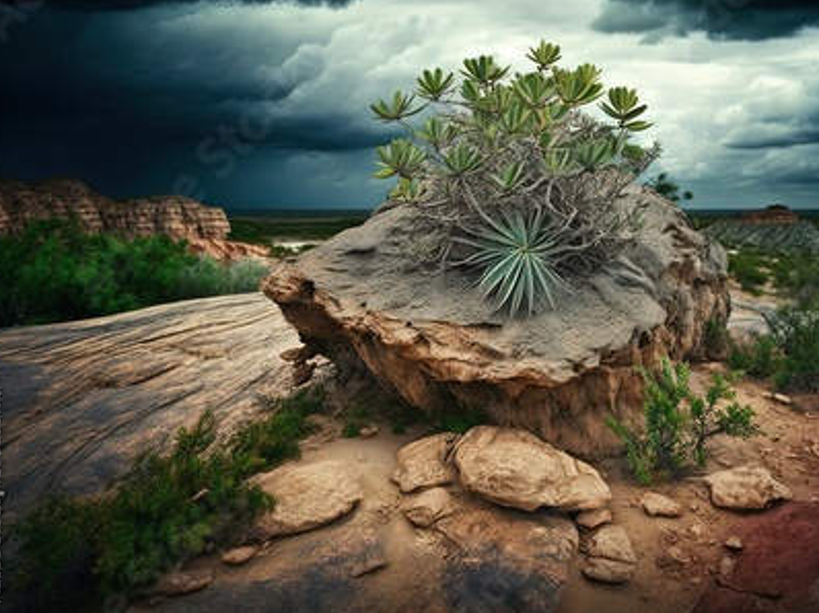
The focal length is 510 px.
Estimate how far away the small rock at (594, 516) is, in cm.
468.0
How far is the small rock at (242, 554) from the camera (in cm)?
423.6
